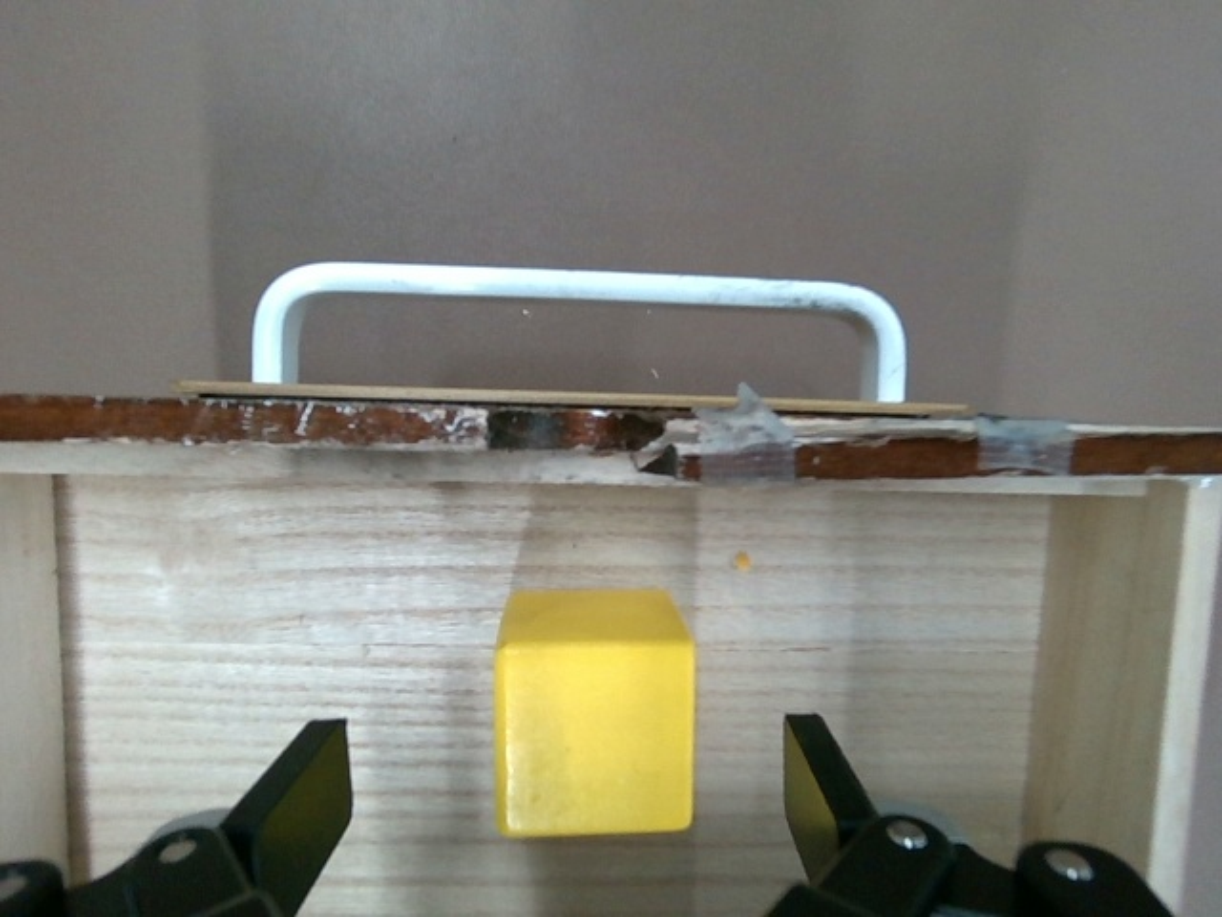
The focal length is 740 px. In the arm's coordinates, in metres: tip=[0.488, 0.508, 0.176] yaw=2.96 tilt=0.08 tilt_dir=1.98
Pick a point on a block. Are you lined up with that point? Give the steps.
Block: pixel (592, 711)
Where the gripper would land: (567, 704)
Error right in the picture ≈ 0.005 m
Error up in the picture ≈ -0.002 m
Picture right, in the arm's axes = (cos(yaw), sin(yaw)) = (cos(2.96), sin(2.96)) = (-0.984, 0.181)
Picture up, in the arm's axes = (-sin(yaw), cos(yaw)) = (-0.181, -0.984)
Move = error right × picture right + error up × picture up = 0.005 × (-0.984, 0.181) + (-0.002) × (-0.181, -0.984) = (-0.005, 0.003) m
New position = tip + move = (0.488, 0.508) + (-0.005, 0.003) = (0.483, 0.511) m
Length of the move = √((-0.005)² + 0.003²) = 0.006 m
Lined up (within 0.02 m)? 0.006 < 0.02, so yes
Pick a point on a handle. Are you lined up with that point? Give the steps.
Handle: pixel (573, 293)
Where the gripper would land: (567, 704)
Error right in the picture ≈ 0.004 m
Error up in the picture ≈ 0.096 m
Picture right, in the arm's axes = (cos(yaw), sin(yaw)) = (cos(2.96), sin(2.96)) = (-0.984, 0.181)
Picture up, in the arm's axes = (-sin(yaw), cos(yaw)) = (-0.181, -0.984)
Move = error right × picture right + error up × picture up = 0.004 × (-0.984, 0.181) + 0.096 × (-0.181, -0.984) = (-0.021, -0.094) m
New position = tip + move = (0.488, 0.508) + (-0.021, -0.094) = (0.467, 0.414) m
Length of the move = √((-0.021)² + (-0.094)²) = 0.096 m
Lined up (within 0.02 m)? 0.096 ≥ 0.02, so no
